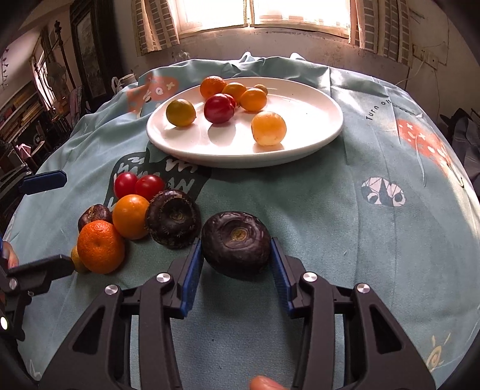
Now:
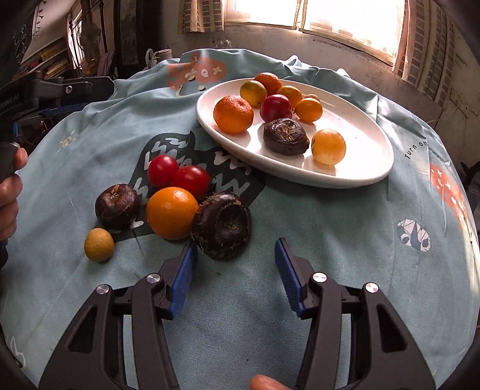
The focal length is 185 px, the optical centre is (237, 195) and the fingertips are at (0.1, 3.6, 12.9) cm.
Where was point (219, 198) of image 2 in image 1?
[163, 195]
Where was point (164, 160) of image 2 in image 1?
[125, 176]
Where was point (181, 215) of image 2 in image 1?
[136, 216]
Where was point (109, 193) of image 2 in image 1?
[86, 214]
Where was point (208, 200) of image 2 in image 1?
[154, 198]
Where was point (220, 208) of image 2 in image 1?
[163, 203]
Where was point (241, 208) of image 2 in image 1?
[182, 200]
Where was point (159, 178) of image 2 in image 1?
[122, 192]
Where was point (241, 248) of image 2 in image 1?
[191, 236]
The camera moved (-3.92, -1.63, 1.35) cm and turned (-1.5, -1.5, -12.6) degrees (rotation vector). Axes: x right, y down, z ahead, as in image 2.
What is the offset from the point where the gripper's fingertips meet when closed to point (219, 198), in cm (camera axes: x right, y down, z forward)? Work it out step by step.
In image 1: (163, 195)
Lens distortion: too large to triangulate
Estimated depth ≈ 11.6 cm
Right of the camera = (x - centre x) · depth / focal length = (219 - 237) · 11.6 / 185 = -1.1 cm
Down from the camera = (y - centre y) · depth / focal length = (198 - 195) · 11.6 / 185 = 0.2 cm
From the fingertips = (right, down, depth) - fingertips = (-1.1, 0.2, 11.6) - (0.1, 3.6, 12.9) = (-1.2, -3.4, -1.3) cm
Between the fingers? no
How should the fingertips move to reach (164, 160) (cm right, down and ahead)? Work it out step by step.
In image 1: (125, 176)
Lens distortion: too large to triangulate
Estimated depth ≈ 15.1 cm
Right of the camera ≈ -6.5 cm
Down from the camera ≈ -3.1 cm
From the fingertips = (right, down, depth) - fingertips = (-6.5, -3.1, 15.1) - (0.1, 3.6, 12.9) = (-6.6, -6.7, 2.2) cm
Between the fingers? no
